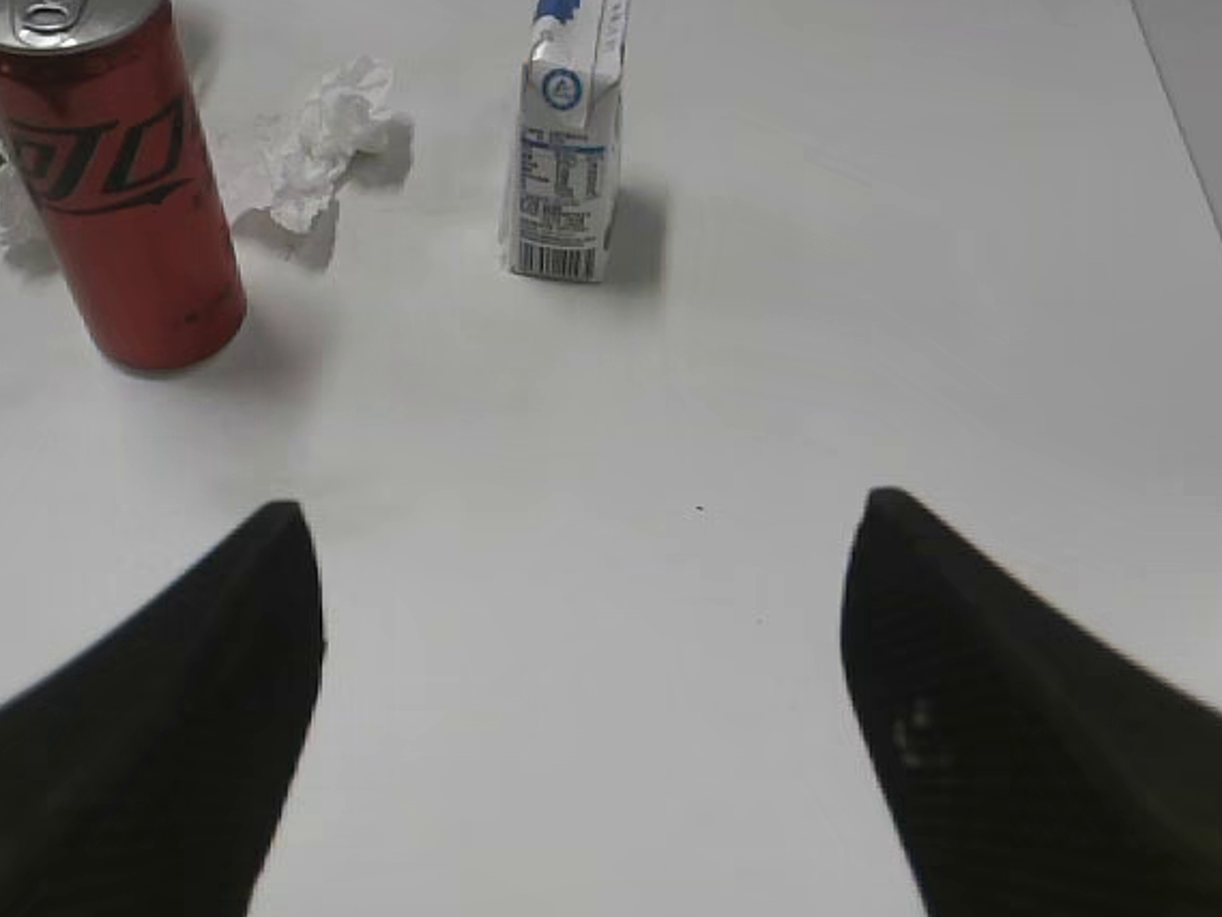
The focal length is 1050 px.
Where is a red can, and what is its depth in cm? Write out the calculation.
Location: (65, 16)
Endpoints: (28, 183), (197, 116)
Size in pixels = sqrt((197 - 28)**2 + (183 - 116)**2) = 182 px
Physical size ~ 5.1 cm
Depth = focal length * physical size / size in pixels = 1050 * 5.1 / 182 = 29.4 cm
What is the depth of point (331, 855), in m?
0.285
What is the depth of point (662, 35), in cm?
53.6
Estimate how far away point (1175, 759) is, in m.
0.070
